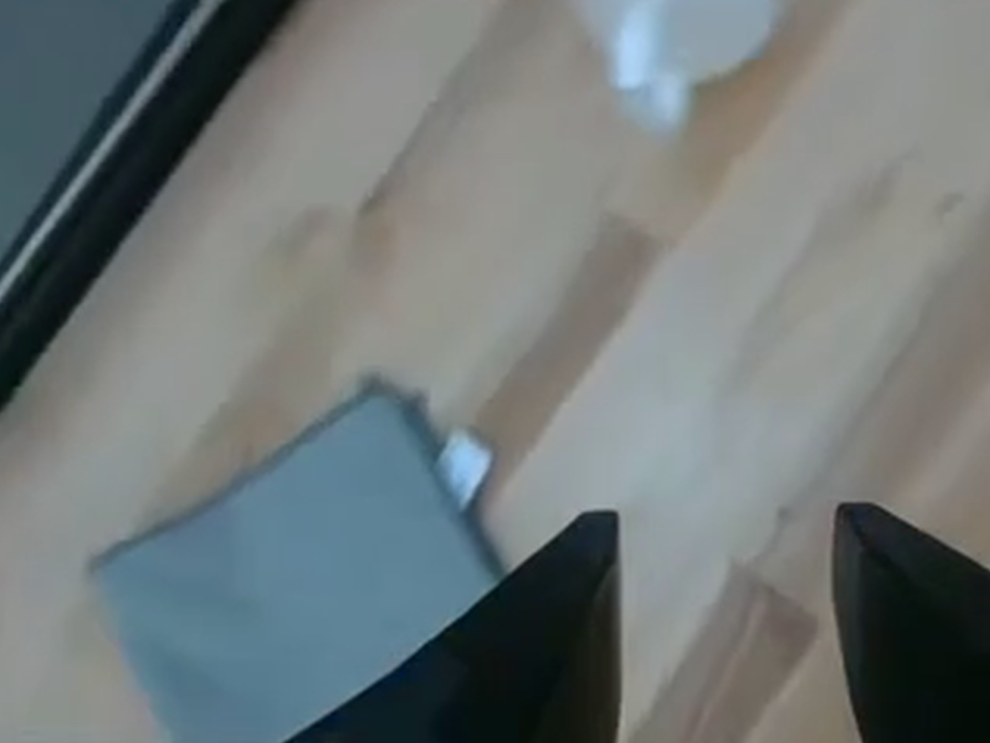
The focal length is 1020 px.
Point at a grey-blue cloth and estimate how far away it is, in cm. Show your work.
Location: (292, 588)
Endpoints: (139, 682), (488, 457)
Span in pixels = √((488 − 139)² + (682 − 457)²) = 415 px
Physical span ≈ 16.5 cm
Depth = focal length × physical span ÷ span in pixels = 1020 × 16.5 ÷ 415 = 40.6 cm
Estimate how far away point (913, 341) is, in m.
0.38
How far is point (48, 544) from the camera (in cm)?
44.4
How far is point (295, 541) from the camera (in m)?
0.41
